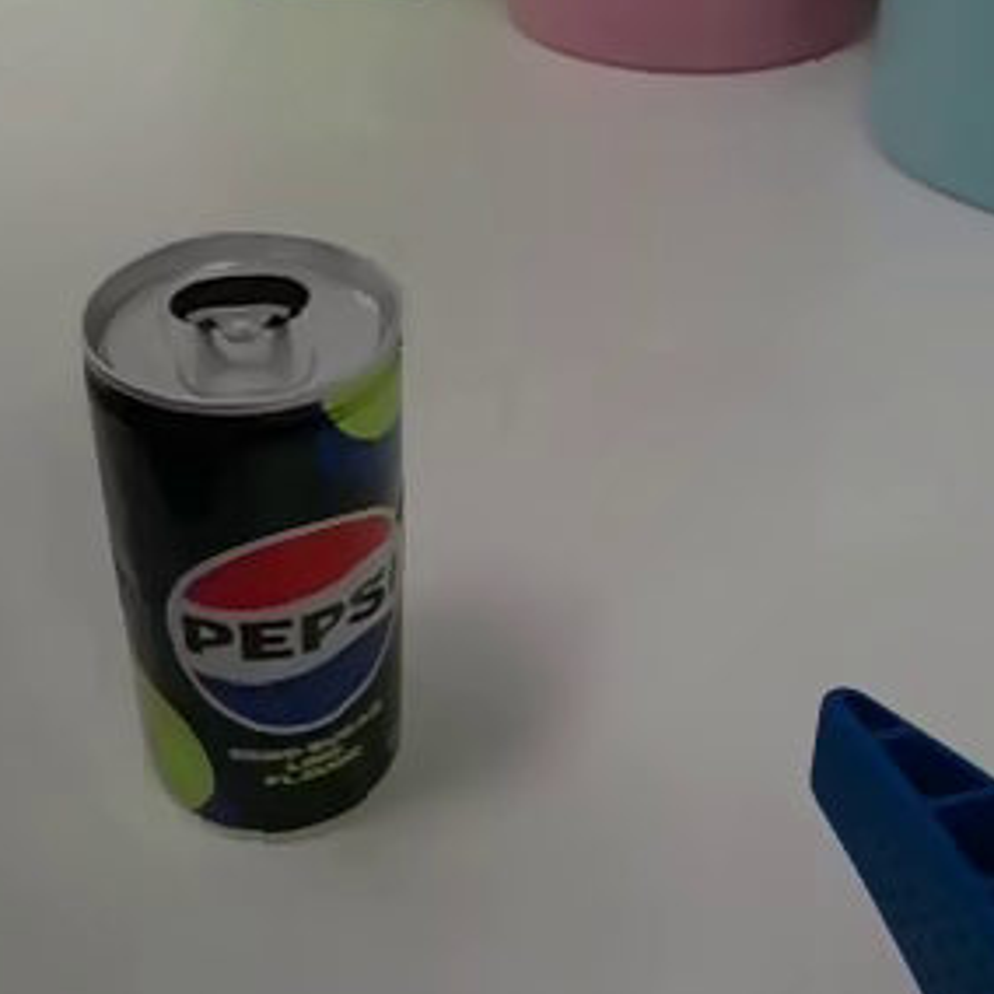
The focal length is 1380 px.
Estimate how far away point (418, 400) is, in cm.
37.3
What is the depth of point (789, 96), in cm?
52.7
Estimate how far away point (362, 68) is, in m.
0.565
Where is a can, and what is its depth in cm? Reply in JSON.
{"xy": [253, 530], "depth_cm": 21.7}
